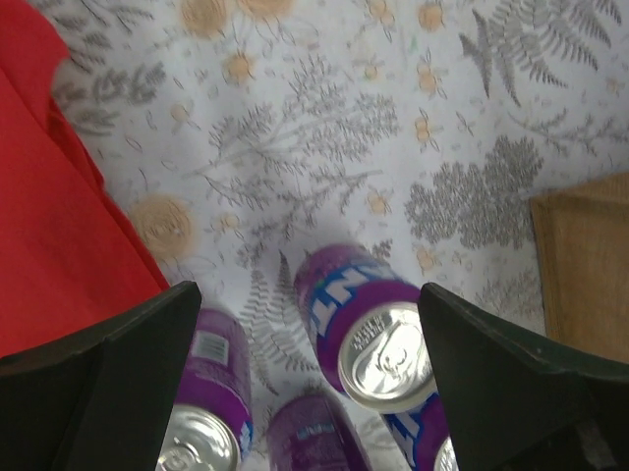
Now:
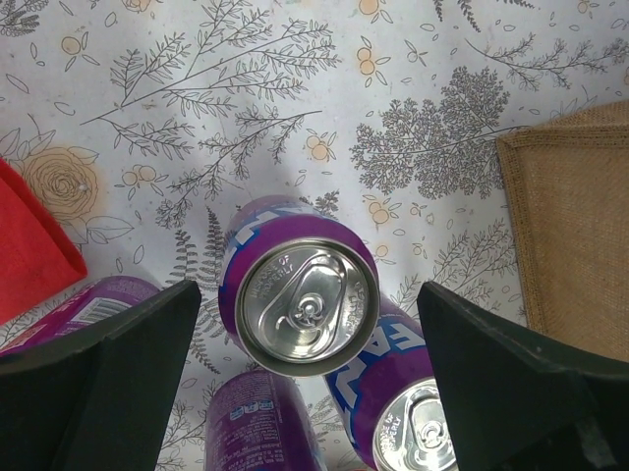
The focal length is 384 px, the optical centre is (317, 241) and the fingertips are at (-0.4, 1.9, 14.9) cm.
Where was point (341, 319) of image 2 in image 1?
[418, 368]
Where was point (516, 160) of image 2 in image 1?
[547, 219]
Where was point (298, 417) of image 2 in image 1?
[352, 438]
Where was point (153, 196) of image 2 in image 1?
[235, 240]
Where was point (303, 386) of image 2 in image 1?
[349, 408]
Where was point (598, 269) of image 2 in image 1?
[620, 323]
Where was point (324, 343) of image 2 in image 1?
[403, 387]
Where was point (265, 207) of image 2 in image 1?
[345, 263]
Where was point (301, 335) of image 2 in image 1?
[386, 379]
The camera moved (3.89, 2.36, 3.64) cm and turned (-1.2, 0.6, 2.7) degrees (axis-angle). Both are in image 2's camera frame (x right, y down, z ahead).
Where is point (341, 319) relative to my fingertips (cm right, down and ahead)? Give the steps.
Match in image 1: (418, 368)
Lens distortion: small
Corrected for the turn = (418, 368) rotated by (1.2, -0.6, -2.7) degrees = (419, 354)
Parallax in x = 419 − 341 = 78 px
Pixels from centre = 419 − 317 = 102 px
Depth = (focal length × move right − pixels from centre × move ahead) ÷ parallax = (384 × 3.89 − 102 × 3.64) ÷ 78 = (1493.76 − 371.28) ÷ 78 = 1122.48 ÷ 78 = 14.4 cm
Right of the camera = (x − centre x) × depth ÷ focal length = (341 − 317) × 14.4 ÷ 384 = 0.9 cm
Down from the camera = (y − centre y) × depth ÷ focal length = (319 − 241) × 14.4 ÷ 384 = 2.9 cm
From the fingertips = (right, down, depth) − fingertips = (0.9, 2.9, 14.4) − (-0.4, 1.9, 14.9) = (1.3, 1.0, -0.5) cm
Would closing now pinch that exact spot? yes
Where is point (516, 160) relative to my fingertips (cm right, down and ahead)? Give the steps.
Match in image 1: (547, 219)
Lens distortion: small
Corrected for the turn = (547, 219) rotated by (1.2, -0.6, -2.7) degrees = (540, 200)
Parallax in y = 200 − 160 = 40 px
Pixels from centre = 200 − 241 = -41 px
Depth = (focal length × move down − pixels from centre × move ahead) ÷ parallax = (384 × 2.36 − (-41) × 3.64) ÷ 40 = (906.24 − (-149.24)) ÷ 40 = 1055.48 ÷ 40 = 26.4 cm
Right of the camera ≈ 13.8 cm
Down from the camera ≈ -5.6 cm
From the fingertips = (right, down, depth) − fingertips = (13.8, -5.6, 26.4) − (-0.4, 1.9, 14.9) = (14.2, -7.5, 11.5) cm
Would closing now pinch that exact spot? no
